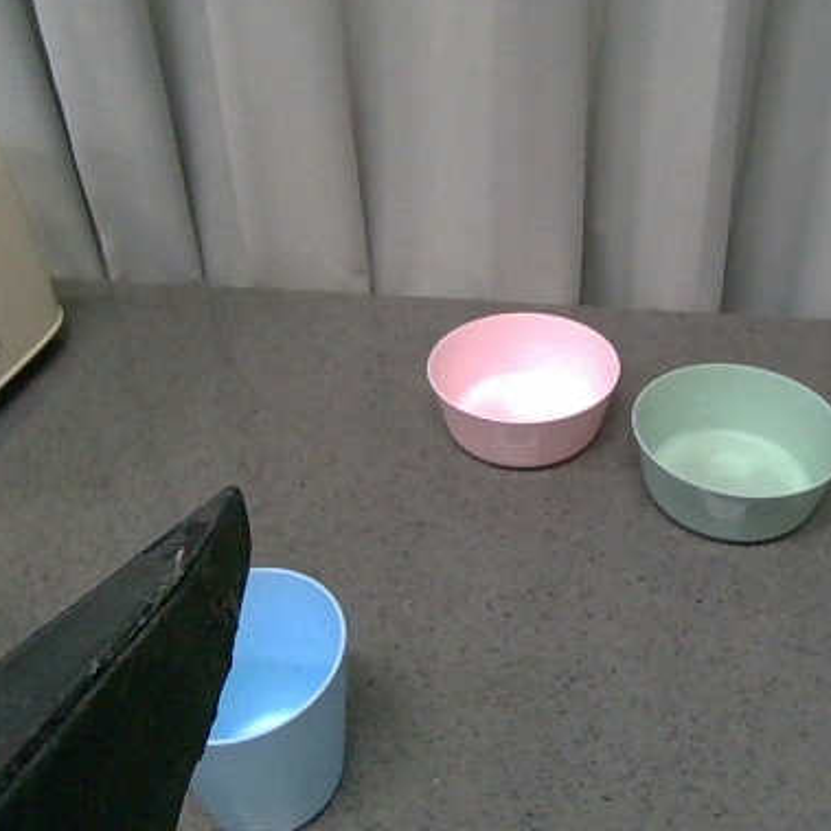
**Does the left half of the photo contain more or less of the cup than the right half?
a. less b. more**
b. more

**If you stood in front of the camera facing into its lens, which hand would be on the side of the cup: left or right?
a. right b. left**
a. right

